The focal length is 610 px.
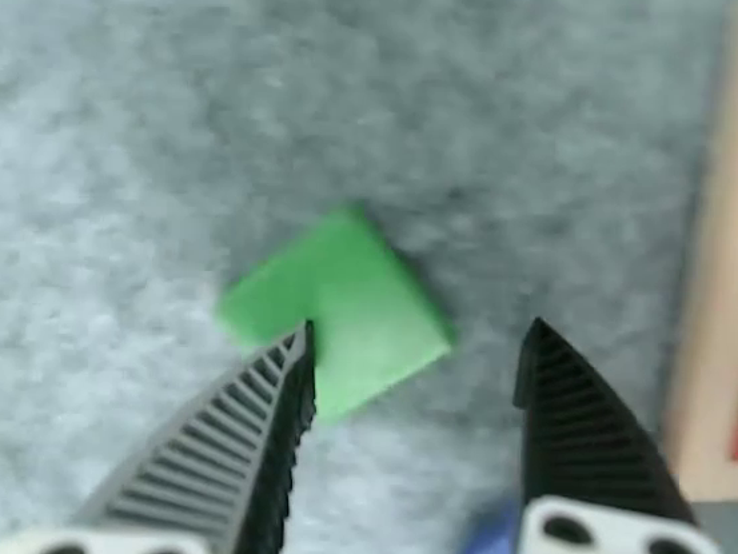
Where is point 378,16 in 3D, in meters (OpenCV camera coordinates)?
(0.002, -0.049, 0.113)

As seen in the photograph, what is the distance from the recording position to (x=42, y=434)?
151 mm

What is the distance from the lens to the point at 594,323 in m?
0.140

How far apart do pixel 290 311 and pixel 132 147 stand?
4.8cm

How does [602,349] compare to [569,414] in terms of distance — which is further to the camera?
[602,349]

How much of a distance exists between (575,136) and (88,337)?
11.7 cm

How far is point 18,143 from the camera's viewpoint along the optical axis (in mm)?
127

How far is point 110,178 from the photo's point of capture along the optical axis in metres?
0.129

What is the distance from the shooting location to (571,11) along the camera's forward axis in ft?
0.370

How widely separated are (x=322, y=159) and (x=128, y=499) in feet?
0.238

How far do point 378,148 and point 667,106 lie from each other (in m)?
0.058

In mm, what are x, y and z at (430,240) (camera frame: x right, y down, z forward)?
(13, -8, 133)

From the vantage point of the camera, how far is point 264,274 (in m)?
0.128

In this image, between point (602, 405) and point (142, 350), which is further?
point (142, 350)

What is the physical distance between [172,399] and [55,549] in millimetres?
77

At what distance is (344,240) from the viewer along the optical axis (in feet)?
0.408

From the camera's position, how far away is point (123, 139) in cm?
12.7

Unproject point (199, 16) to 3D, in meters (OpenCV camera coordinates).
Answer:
(-0.033, -0.050, 0.115)

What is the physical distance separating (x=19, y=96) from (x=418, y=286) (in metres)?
0.092

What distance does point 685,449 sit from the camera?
0.438 ft

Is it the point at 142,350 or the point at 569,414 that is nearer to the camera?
the point at 569,414
